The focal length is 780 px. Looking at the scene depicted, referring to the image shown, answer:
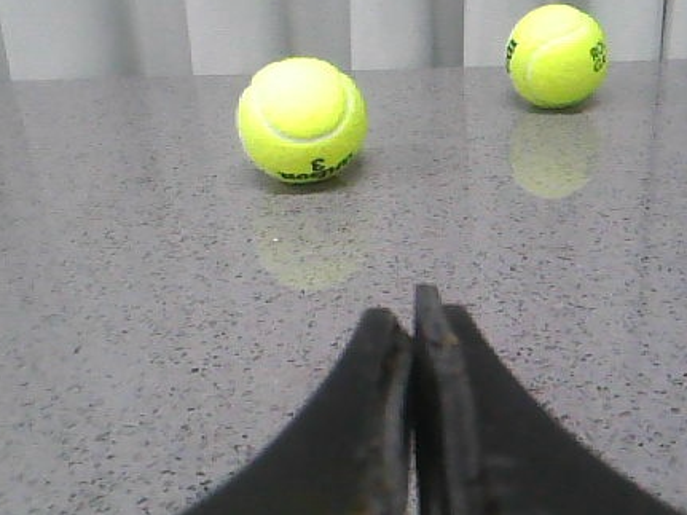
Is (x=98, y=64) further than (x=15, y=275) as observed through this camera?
Yes

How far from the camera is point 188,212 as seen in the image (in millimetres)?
413

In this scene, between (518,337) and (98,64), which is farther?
(98,64)

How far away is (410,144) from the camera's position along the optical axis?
0.48m

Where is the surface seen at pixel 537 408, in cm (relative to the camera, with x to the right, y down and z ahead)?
(2.2, 1.7, 8.7)

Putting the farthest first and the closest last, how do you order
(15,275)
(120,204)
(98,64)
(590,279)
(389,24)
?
(98,64), (389,24), (120,204), (15,275), (590,279)

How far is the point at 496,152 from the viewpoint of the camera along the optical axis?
1.498 feet

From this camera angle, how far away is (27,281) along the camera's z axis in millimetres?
360

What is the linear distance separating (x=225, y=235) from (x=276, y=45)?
0.33 metres

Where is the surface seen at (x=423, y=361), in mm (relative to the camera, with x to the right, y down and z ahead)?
(11, 14, 108)

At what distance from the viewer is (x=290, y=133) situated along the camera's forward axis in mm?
404

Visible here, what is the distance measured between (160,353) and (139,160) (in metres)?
0.23

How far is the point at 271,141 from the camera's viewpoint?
1.339 feet

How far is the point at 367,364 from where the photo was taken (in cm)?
10.2

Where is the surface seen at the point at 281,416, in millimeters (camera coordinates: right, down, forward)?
(-19, 50, 255)

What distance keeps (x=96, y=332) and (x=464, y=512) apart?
0.853 ft

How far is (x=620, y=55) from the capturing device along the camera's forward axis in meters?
0.63

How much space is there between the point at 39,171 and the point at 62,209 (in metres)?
0.07

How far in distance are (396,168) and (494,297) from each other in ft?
0.52

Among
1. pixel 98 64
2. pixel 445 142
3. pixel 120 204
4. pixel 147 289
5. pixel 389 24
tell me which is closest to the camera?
pixel 147 289

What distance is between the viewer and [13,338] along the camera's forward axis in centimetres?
31.6

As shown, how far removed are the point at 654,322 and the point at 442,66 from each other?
0.43 meters

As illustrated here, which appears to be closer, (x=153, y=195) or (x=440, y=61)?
(x=153, y=195)
